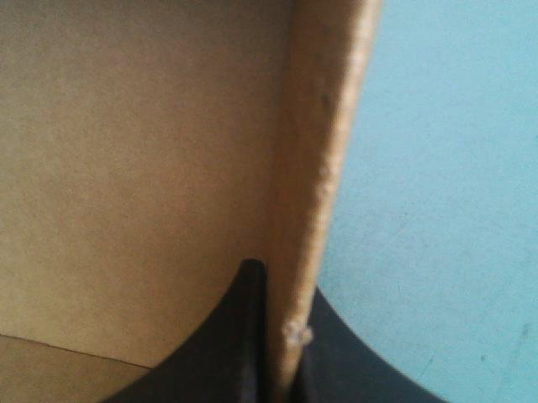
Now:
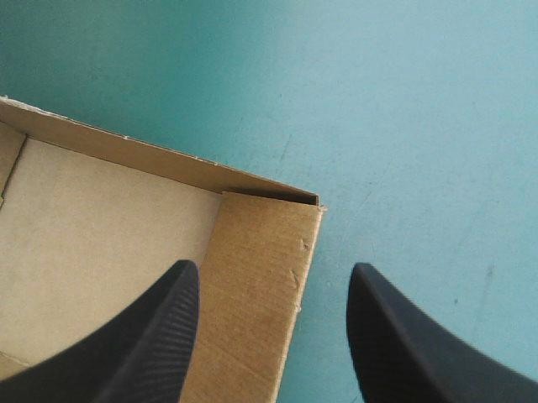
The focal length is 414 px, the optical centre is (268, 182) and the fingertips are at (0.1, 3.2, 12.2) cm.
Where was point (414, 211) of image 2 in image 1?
[451, 251]
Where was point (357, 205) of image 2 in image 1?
[388, 237]
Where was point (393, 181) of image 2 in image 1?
[432, 215]
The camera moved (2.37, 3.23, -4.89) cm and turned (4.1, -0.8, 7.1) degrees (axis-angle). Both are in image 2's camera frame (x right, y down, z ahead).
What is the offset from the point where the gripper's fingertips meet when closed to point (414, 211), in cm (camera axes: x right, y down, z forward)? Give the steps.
Same point in image 1: (451, 251)
Lens distortion: small
Without the rotation = (451, 251) rotated by (-4.1, 0.8, -7.1) degrees = (469, 258)
Shift in x = 469 - 414 = 55 px
Pixels from centre = 469 - 268 = 201 px
Depth = (focal length * move right - pixels from centre * move ahead) / shift = (414 * 2.37 - 201 * (-4.89)) / 55 = (981.18 - (-982.89)) / 55 = 1964.07 / 55 = 35.7 cm
Right of the camera = (x - centre x) * depth / focal length = (414 - 268) * 35.7 / 414 = 12.6 cm
Down from the camera = (y - centre y) * depth / focal length = (211 - 182) * 35.7 / 414 = 2.5 cm
From the fingertips = (right, down, depth) - fingertips = (12.6, 2.5, 35.7) - (0.1, 3.2, 12.2) = (12.5, -0.7, 23.5) cm
Would the fingertips close on that exact spot? no
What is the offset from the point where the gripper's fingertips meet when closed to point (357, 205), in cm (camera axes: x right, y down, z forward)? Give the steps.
Same point in image 1: (388, 237)
Lens distortion: small
Without the rotation = (388, 237) rotated by (-4.1, 0.8, -7.1) degrees = (403, 252)
Shift in y = 252 - 205 = 47 px
Pixels from centre = 252 - 182 = 70 px
Depth = (focal length * move down - pixels from centre * move ahead) / shift = (414 * 3.23 - 70 * (-4.89)) / 47 = (1337.22 - (-342.3)) / 47 = 1679.52 / 47 = 35.7 cm
Right of the camera = (x - centre x) * depth / focal length = (357 - 268) * 35.7 / 414 = 7.7 cm
Down from the camera = (y - centre y) * depth / focal length = (205 - 182) * 35.7 / 414 = 2.0 cm
From the fingertips = (right, down, depth) - fingertips = (7.7, 2.0, 35.7) - (0.1, 3.2, 12.2) = (7.6, -1.2, 23.5) cm
Would the fingertips close on that exact spot? no
